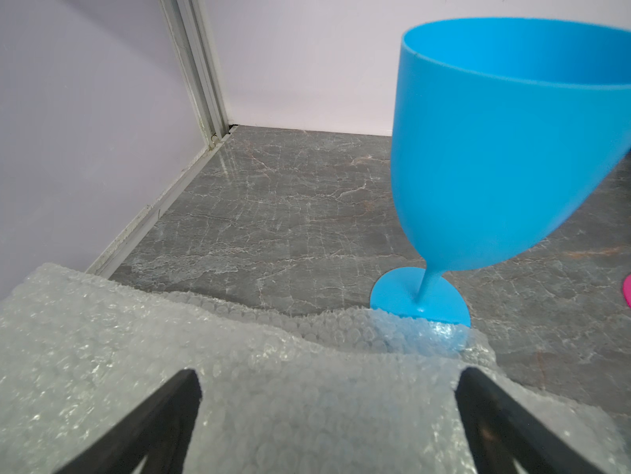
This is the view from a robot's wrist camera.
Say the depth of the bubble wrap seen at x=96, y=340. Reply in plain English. The depth is 18.4 centimetres.
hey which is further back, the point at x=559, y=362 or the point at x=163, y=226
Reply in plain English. Farther: the point at x=163, y=226
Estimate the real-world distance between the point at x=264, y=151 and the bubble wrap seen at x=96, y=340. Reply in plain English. I get 28.3 centimetres.
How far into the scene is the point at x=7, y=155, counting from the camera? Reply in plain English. That's 22.0 centimetres.
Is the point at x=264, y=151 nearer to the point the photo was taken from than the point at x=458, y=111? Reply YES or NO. NO.
